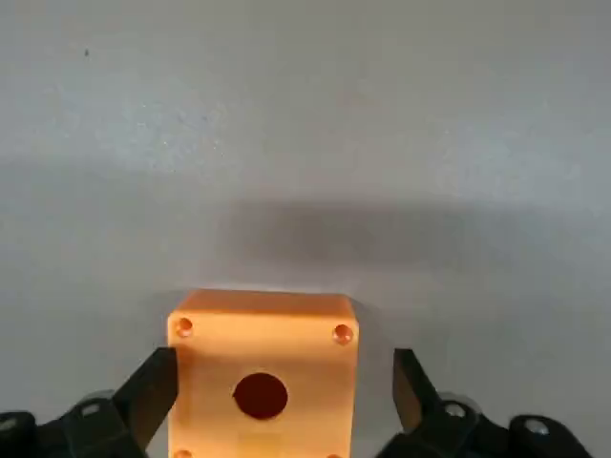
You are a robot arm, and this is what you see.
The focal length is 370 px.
the orange box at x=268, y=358 depth from viewpoint: 15 cm
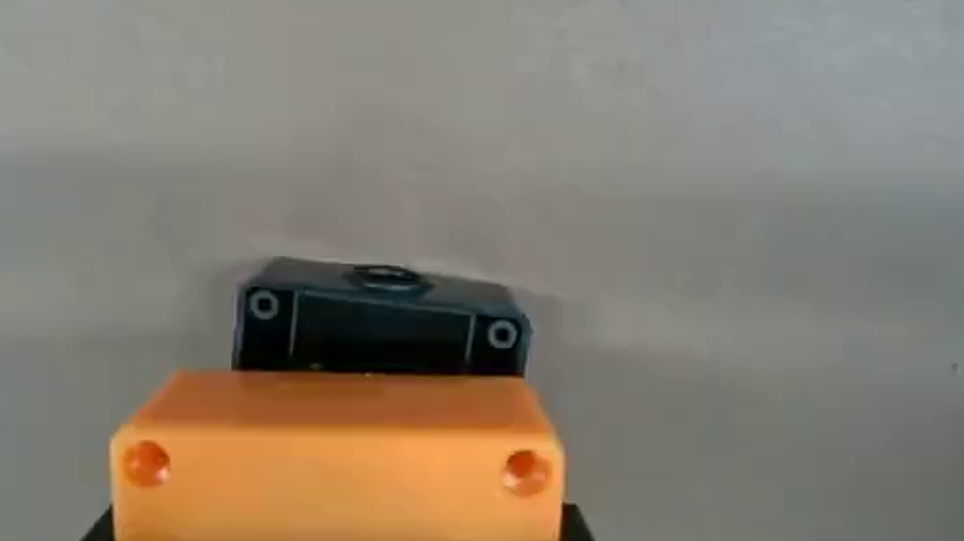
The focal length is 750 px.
the orange box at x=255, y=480 depth from viewpoint: 12 cm
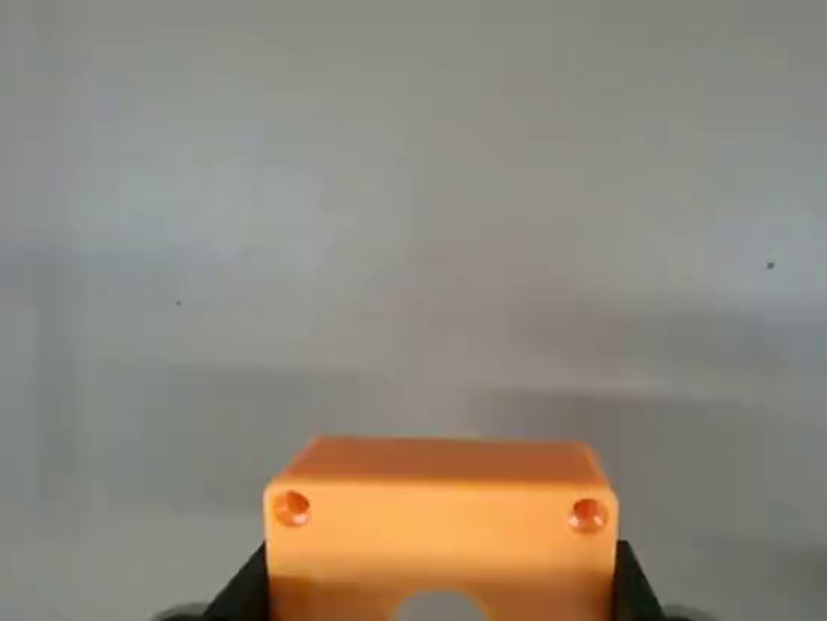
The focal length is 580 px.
the orange box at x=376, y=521 depth from viewpoint: 12 cm
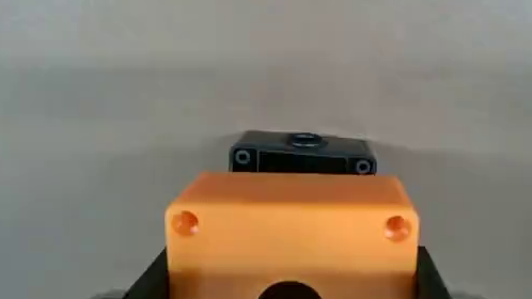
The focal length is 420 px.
the orange box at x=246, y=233 depth from viewpoint: 12 cm
